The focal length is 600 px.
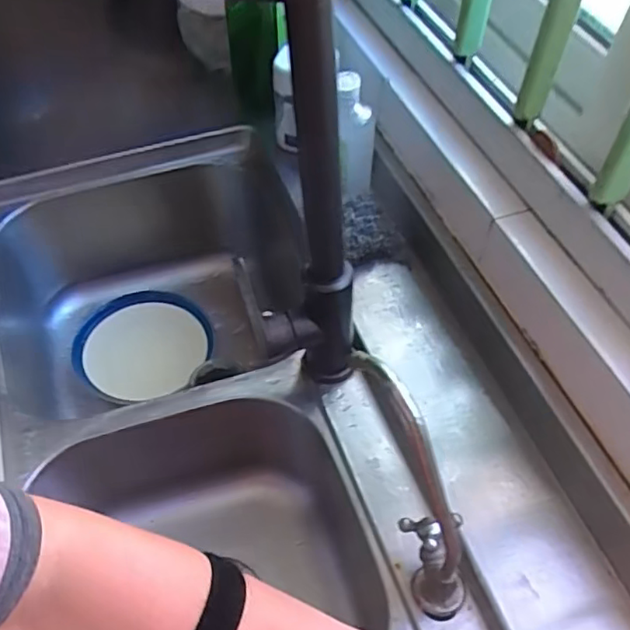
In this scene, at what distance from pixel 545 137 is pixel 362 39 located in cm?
26.2

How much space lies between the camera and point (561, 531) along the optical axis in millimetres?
687

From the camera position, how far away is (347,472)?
532 millimetres

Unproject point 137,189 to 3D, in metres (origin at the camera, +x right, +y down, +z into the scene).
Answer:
(-0.238, -0.157, 0.828)

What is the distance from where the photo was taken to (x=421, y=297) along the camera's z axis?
0.666m

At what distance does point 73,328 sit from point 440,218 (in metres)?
0.522

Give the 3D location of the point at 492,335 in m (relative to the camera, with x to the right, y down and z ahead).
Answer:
(0.185, 0.028, 0.660)

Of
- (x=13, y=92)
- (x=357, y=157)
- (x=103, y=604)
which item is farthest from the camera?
(x=13, y=92)

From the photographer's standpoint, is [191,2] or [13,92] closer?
[191,2]

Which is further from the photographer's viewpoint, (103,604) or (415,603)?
(415,603)

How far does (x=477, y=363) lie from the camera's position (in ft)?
2.266

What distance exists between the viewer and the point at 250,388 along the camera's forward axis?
60.6 cm

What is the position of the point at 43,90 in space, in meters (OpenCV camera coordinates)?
(-0.473, -0.373, 1.095)

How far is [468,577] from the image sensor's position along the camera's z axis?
46.5 cm

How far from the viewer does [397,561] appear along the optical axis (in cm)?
48.2

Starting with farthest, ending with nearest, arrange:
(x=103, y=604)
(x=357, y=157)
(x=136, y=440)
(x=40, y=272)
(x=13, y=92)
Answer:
(x=13, y=92) > (x=40, y=272) > (x=357, y=157) > (x=136, y=440) > (x=103, y=604)

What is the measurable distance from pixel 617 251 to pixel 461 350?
0.229 meters

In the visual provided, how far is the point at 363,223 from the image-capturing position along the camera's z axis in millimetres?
672

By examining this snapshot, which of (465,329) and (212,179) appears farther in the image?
(212,179)

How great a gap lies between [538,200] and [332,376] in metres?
0.234

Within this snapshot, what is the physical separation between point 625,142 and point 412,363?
24.1cm

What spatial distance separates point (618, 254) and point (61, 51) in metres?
0.955

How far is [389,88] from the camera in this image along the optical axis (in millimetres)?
692
